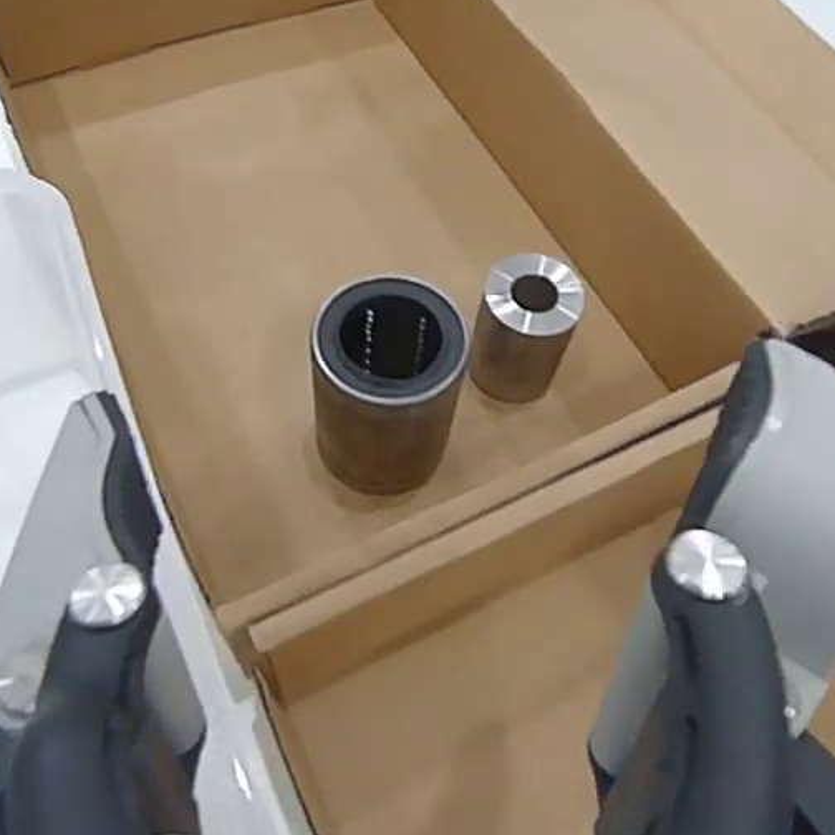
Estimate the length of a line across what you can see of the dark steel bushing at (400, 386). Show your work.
Physical size ≈ 4.7 cm
Opposite edges: (313, 386), (461, 386)
Size in the image = 461 - 313 = 148 px
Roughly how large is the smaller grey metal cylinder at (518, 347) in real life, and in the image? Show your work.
Physical size ≈ 6.1 cm
Opposite edges: (501, 401), (549, 256)
Size in the image = √((549 - 501)² + (401 - 256)²) = 153 px
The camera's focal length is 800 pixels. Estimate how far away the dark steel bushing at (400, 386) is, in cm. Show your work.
Depth = focal length × physical size / size in the image = 800 × 4.7 / 148 = 25.4 cm
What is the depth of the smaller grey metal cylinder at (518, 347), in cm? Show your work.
Depth = focal length × physical size / size in the image = 800 × 6.1 / 153 = 31.9 cm
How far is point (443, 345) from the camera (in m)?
0.26
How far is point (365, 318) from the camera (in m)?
0.27
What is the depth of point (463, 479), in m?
0.31
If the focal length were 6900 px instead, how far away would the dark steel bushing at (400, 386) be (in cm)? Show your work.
Depth = focal length × physical size / size in the image = 6900 × 4.7 / 148 = 219.1 cm
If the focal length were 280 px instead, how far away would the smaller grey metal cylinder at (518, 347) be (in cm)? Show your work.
Depth = focal length × physical size / size in the image = 280 × 6.1 / 153 = 11.2 cm
